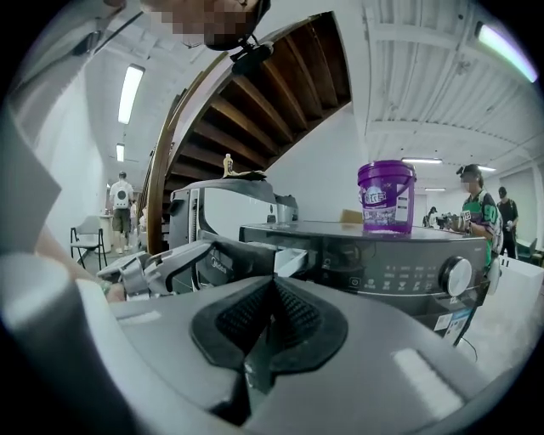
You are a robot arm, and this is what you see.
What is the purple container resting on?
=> The appliance with the round knob
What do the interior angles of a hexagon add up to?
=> The interior angles of a hexagon add up to 720 degrees.
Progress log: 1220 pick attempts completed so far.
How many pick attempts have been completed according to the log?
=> 1220 pick attempts
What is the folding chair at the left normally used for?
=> It is normally used for sitting on.
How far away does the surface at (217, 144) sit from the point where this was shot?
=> 1.21 meters.
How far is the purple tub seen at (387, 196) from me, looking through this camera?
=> 0.24 meters.
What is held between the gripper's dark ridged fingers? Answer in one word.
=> Nothing
